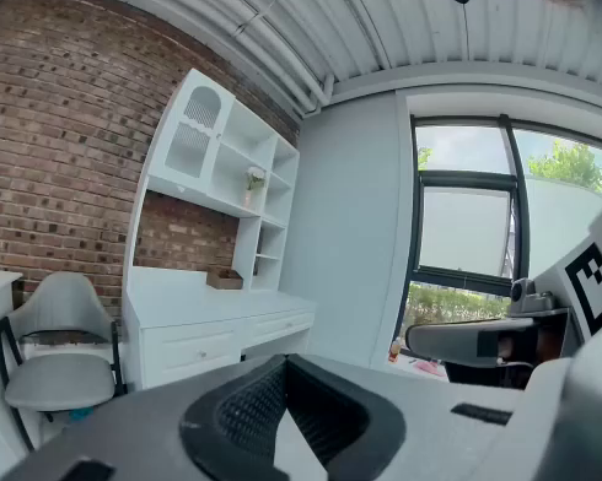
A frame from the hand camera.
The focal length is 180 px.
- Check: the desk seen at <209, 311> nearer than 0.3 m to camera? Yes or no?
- no
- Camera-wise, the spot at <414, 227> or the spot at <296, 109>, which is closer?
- the spot at <414, 227>
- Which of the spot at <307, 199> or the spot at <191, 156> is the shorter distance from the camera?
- the spot at <191, 156>
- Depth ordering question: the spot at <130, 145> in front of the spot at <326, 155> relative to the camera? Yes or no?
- yes
